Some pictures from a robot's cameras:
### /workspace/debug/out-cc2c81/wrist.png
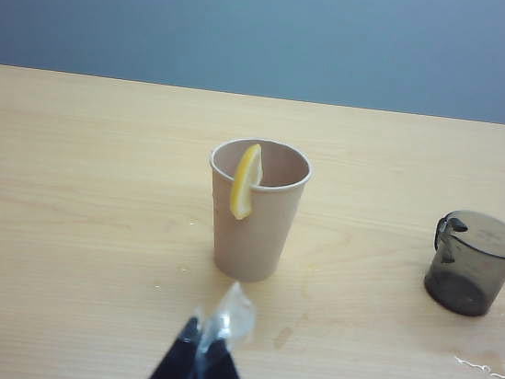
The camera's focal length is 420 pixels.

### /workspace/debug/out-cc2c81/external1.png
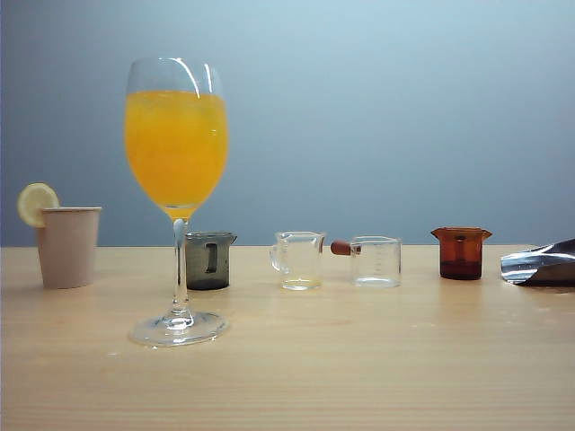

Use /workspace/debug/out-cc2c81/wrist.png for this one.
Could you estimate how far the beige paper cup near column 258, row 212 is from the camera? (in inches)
11.0 in

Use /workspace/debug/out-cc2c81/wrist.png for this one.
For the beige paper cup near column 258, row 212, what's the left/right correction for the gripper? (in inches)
right 0.7 in

